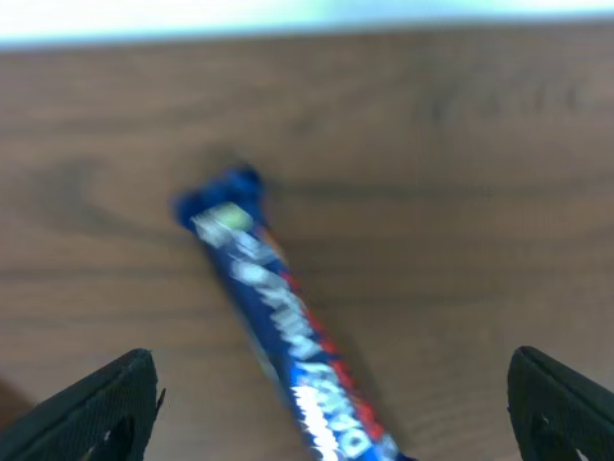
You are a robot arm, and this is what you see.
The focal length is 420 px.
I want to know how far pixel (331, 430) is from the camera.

15.6 centimetres

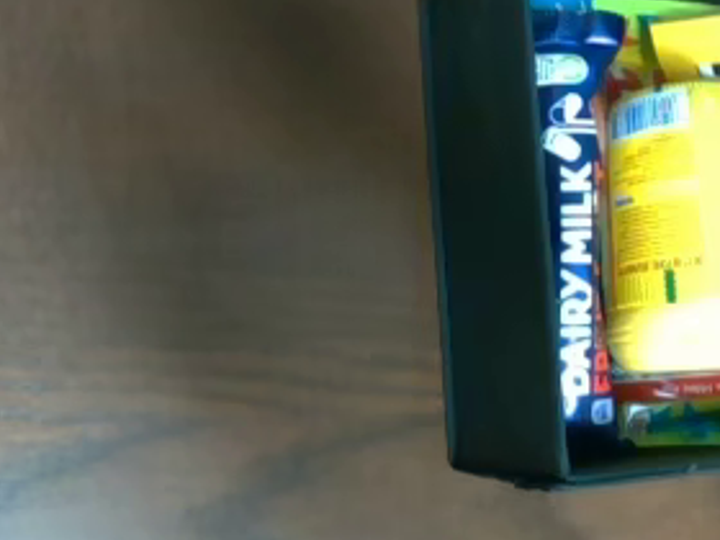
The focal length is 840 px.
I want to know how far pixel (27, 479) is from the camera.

26.8 centimetres

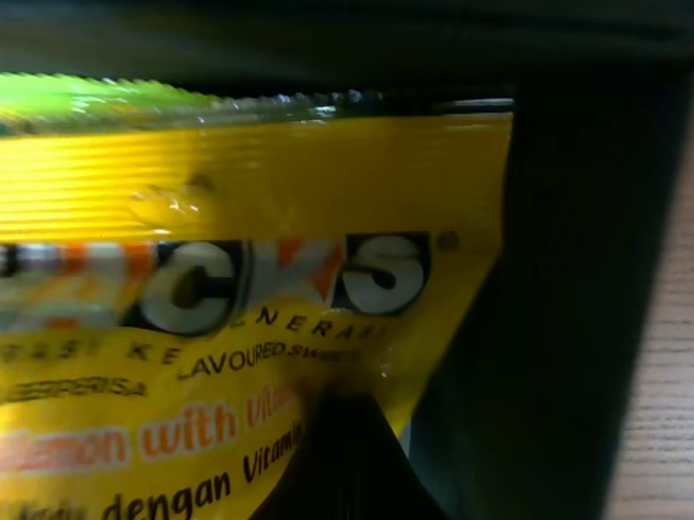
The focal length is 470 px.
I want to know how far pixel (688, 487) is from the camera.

17.2 centimetres

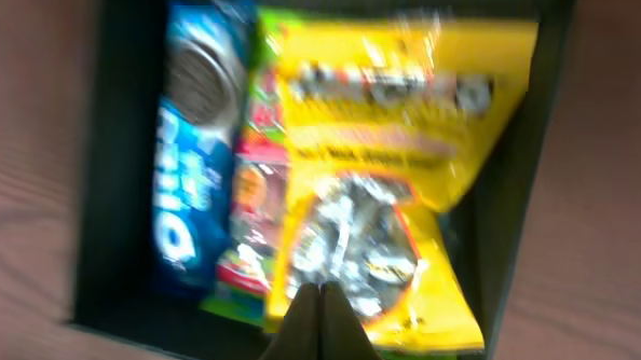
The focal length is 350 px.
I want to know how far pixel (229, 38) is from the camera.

18.3 centimetres

